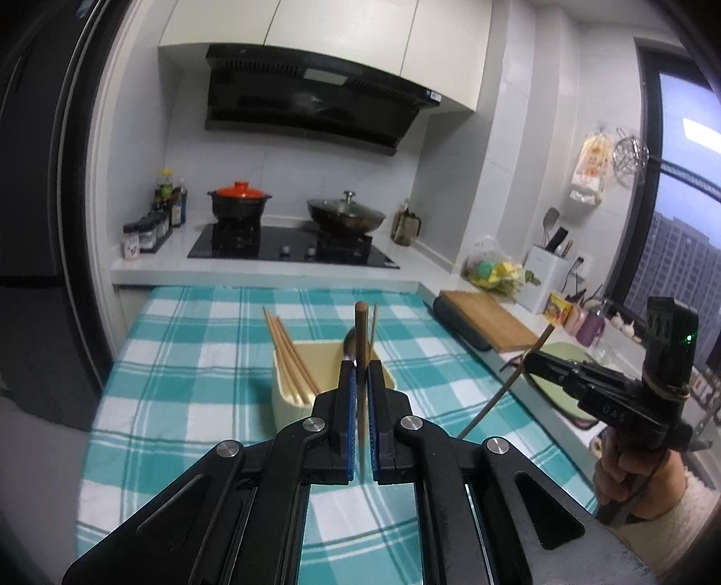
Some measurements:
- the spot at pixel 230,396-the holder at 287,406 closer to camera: the holder at 287,406
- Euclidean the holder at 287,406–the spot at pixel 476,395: 44.6 cm
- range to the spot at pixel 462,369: 64.5 cm
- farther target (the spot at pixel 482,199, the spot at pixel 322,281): the spot at pixel 482,199
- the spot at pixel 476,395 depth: 56.8 cm
